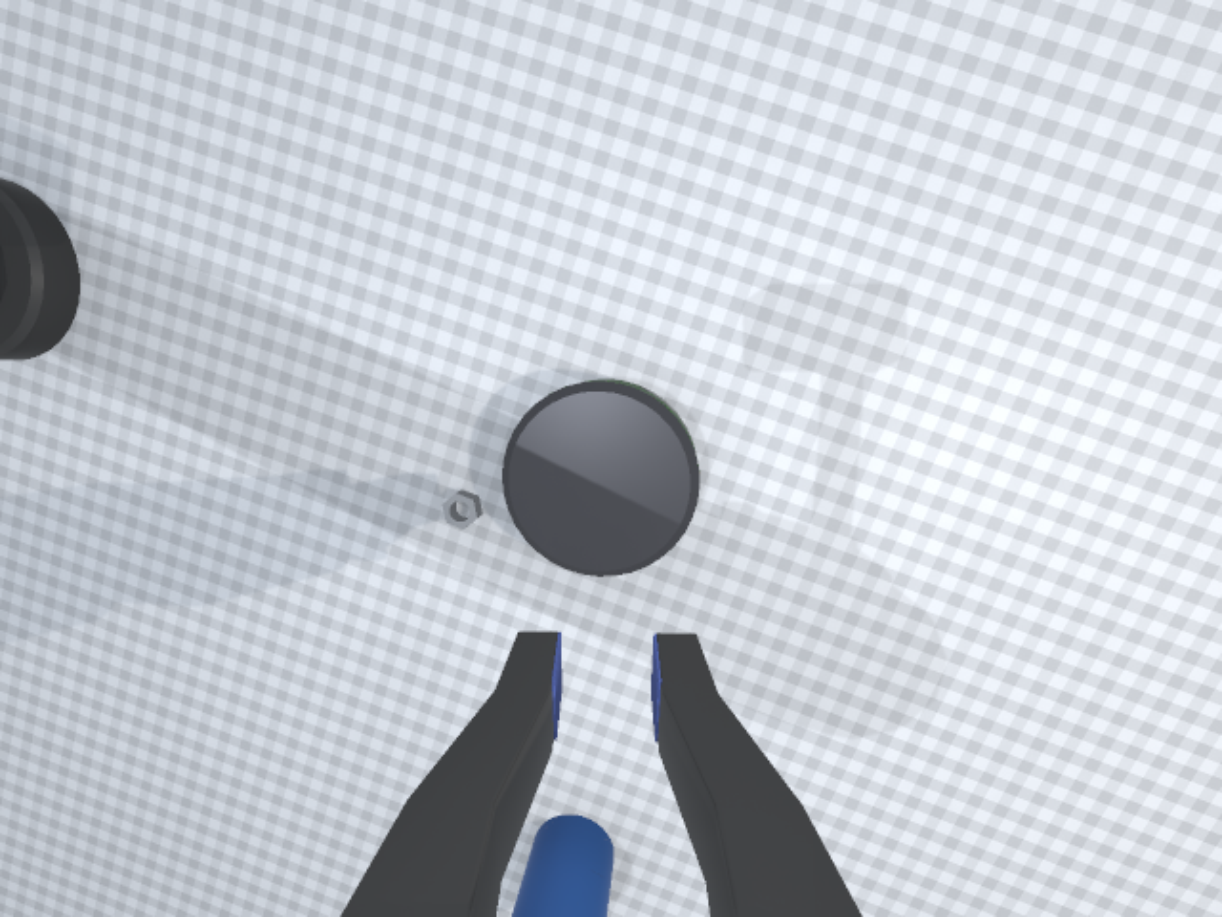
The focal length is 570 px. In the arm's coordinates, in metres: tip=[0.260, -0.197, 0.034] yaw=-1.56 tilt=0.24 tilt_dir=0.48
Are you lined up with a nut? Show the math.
Nut: pixel (455, 514)
Going straight down, the gripper lands at: (636, 533)
Offset right in the picture ~ -0.091 m
Offset up in the picture ~ -0.005 m, after correcting for the viewing angle (in raw pixels, the point is above the landing spot)
Picture right, in the arm's axes = (cos(yaw), sin(yaw)) = (cos(-1.56), sin(-1.56)) = (0.011, -1.000)
Picture up, in the arm's axes = (-sin(yaw), cos(yaw)) = (1.000, 0.011)
Move = offset right * picture right + offset up * picture up = -0.091 * (0.011, -1.000) + (-0.005) * (1.000, 0.011) = (-0.006, 0.091) m
Target = tip + move = (0.260, -0.197) + (-0.006, 0.091) = (0.254, -0.106) m
Length of the move = sqrt((-0.006)**2 + 0.091**2) = 0.091 m
Lined up (within 0.02 m)? 0.091 >= 0.02, so no
